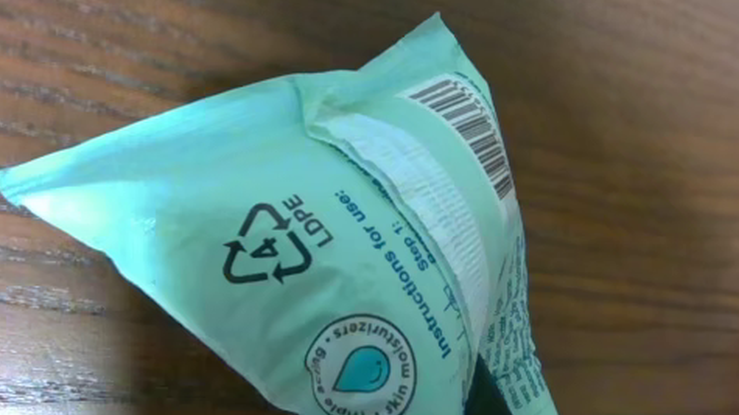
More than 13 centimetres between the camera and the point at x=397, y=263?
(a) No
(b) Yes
a
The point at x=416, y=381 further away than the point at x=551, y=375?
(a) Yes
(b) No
b
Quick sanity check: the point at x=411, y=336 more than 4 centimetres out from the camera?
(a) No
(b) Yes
b
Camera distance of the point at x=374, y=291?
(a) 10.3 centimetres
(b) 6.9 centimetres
b
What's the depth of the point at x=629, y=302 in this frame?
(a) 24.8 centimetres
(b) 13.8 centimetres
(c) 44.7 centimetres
b
